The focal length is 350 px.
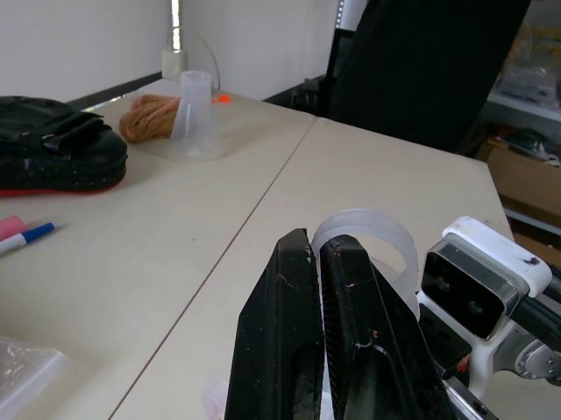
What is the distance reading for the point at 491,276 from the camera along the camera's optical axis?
14.8 cm

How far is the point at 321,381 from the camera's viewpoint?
6.1 cm

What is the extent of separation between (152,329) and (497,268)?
0.925ft

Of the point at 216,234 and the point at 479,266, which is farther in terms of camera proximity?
the point at 216,234

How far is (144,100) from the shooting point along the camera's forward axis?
1.970 ft

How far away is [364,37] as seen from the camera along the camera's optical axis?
2.858ft

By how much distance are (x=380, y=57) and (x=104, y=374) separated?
89.0 centimetres

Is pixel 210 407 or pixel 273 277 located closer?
pixel 273 277

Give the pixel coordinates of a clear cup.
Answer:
[364, 235]

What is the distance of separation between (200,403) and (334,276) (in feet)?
0.835

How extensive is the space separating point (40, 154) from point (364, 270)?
45.3cm

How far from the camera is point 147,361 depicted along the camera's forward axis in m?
0.291

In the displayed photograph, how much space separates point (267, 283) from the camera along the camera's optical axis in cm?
7.1

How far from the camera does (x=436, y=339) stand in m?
0.180

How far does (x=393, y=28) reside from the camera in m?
0.842

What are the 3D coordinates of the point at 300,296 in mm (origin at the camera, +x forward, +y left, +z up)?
(66, -4, -16)

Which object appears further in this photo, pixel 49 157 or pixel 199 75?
pixel 199 75

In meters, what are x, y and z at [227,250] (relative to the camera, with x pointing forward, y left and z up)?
(0.413, 0.059, -0.047)
